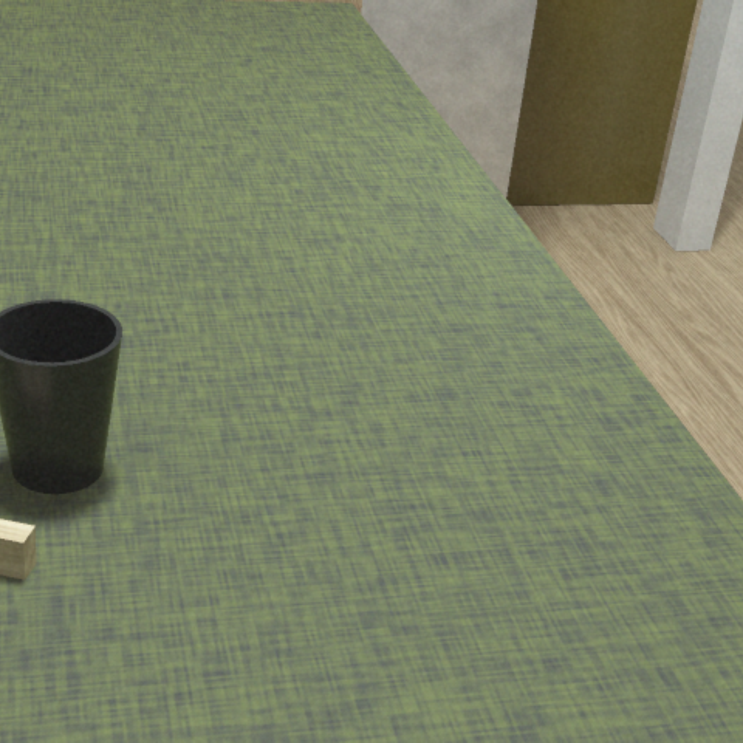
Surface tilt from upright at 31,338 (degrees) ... 7°
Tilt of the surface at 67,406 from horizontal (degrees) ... 83°
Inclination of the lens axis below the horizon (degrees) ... 30°
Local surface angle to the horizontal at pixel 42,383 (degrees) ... 83°
